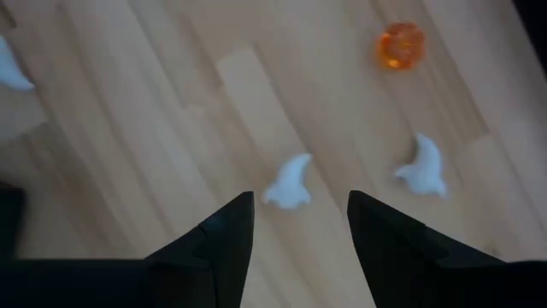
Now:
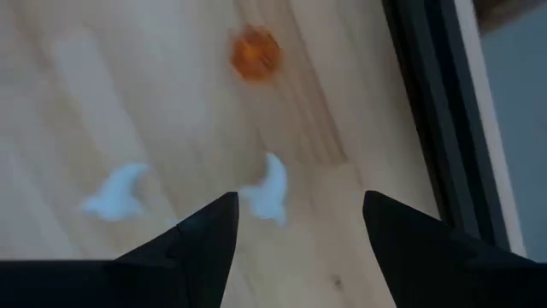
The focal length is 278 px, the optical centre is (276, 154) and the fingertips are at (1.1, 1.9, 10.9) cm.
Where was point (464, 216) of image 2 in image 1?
out of view
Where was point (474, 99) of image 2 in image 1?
out of view
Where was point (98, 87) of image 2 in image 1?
[260, 93]
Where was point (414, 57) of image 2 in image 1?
out of view
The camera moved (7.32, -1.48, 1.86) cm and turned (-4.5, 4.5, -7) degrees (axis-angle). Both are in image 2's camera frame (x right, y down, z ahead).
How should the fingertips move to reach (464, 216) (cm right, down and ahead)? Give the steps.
Match in image 1: out of view, so can't triangulate
Depth: about 13.8 cm
Right of the camera: about 9.5 cm
Down from the camera: about 3.1 cm
Offset = (right, down, depth) - fingertips = (9.5, 3.1, 13.8) - (1.1, 1.9, 10.9) = (8.4, 1.2, 2.9) cm
Between the fingers? no
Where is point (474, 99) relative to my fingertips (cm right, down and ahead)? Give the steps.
Match in image 1: out of view, so can't triangulate
Depth: about 12.8 cm
Right of the camera: about 9.3 cm
Down from the camera: about -2.6 cm
Offset = (right, down, depth) - fingertips = (9.3, -2.6, 12.8) - (1.1, 1.9, 10.9) = (8.2, -4.5, 1.9) cm
Between the fingers? no
